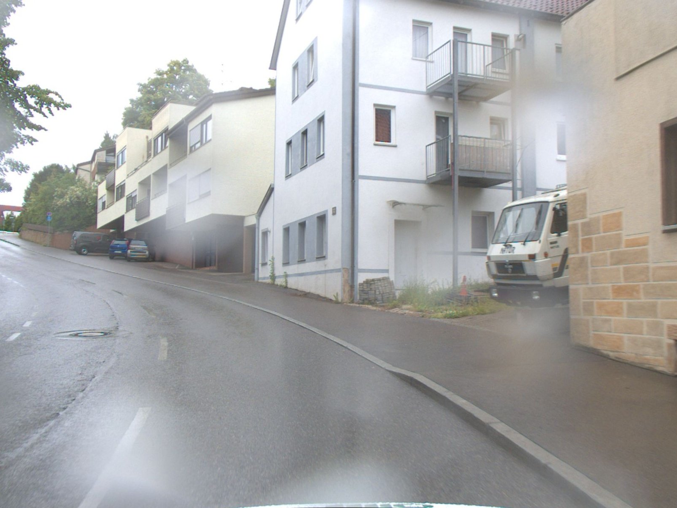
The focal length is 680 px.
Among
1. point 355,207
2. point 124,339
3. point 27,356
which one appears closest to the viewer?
point 27,356

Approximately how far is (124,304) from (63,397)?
11.9 metres

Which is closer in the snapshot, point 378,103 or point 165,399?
point 165,399

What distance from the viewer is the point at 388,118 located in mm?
20216

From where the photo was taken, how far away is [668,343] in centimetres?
788

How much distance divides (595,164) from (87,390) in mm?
7127

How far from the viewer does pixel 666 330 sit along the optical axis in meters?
8.01

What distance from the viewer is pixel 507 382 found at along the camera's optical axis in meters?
7.88

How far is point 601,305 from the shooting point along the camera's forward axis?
364 inches

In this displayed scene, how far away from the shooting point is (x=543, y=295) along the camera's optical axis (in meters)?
12.1

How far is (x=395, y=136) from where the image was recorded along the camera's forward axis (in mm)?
19992

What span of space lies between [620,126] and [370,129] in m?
11.2

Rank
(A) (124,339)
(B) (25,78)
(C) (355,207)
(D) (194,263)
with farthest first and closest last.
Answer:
(D) (194,263)
(C) (355,207)
(B) (25,78)
(A) (124,339)

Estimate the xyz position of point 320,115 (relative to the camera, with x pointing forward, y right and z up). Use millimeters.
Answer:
(21333, -544, 4116)

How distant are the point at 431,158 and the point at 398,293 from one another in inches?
155

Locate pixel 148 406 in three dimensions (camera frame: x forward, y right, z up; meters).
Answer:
(7.11, -1.97, -1.50)

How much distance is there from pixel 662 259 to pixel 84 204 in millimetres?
67542

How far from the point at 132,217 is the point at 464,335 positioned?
42.9 m

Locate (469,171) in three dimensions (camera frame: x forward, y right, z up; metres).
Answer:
(18.89, 3.63, 2.18)

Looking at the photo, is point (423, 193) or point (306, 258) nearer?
point (423, 193)

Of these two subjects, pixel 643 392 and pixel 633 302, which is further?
pixel 633 302

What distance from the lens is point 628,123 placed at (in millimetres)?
8775

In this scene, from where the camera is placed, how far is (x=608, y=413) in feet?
20.6
